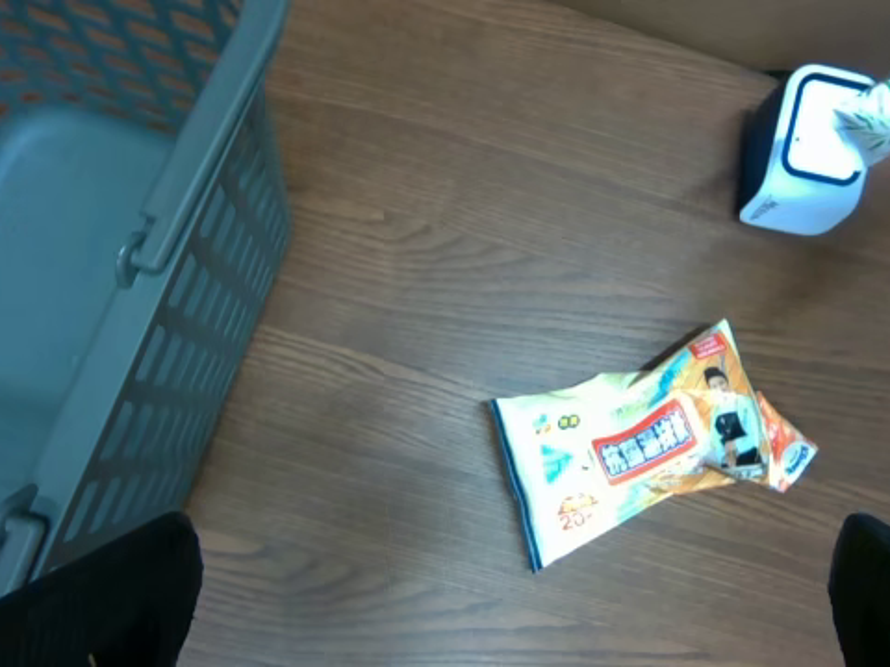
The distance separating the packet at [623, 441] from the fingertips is 15.4in.
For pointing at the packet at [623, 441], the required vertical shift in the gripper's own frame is down.
